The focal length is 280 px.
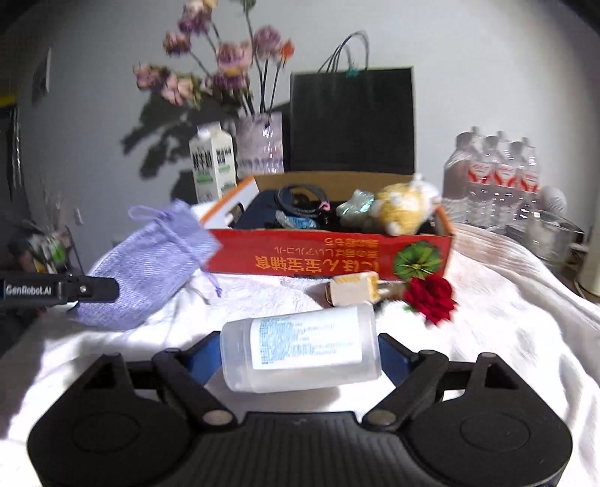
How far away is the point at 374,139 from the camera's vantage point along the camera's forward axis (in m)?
0.472

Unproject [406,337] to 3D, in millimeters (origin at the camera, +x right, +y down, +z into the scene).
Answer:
(96, 63, 240)

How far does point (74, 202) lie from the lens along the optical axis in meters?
1.132

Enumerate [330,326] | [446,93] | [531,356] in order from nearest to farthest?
[330,326]
[531,356]
[446,93]

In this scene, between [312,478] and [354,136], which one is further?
[354,136]

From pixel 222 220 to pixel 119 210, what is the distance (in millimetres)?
900

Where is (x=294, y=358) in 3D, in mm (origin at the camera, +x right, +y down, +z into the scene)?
(-3, 37, 113)

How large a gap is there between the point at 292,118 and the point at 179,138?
1.473 feet

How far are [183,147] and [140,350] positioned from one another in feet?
2.428

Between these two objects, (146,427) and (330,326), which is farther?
(330,326)

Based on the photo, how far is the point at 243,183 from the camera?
0.487 meters

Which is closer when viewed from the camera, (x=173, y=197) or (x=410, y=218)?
(x=410, y=218)

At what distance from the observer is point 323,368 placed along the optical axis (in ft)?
0.365

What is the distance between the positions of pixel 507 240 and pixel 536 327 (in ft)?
0.518

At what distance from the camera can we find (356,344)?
112mm

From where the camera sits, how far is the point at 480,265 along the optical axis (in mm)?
322

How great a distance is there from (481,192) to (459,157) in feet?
0.294

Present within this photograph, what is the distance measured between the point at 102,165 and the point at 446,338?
4.352 feet

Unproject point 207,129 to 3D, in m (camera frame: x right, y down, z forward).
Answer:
(-0.206, -0.308, 0.533)

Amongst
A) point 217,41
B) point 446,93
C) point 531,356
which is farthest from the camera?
point 217,41

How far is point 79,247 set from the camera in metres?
1.298

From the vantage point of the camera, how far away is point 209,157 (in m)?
0.540

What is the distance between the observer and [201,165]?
0.555 m
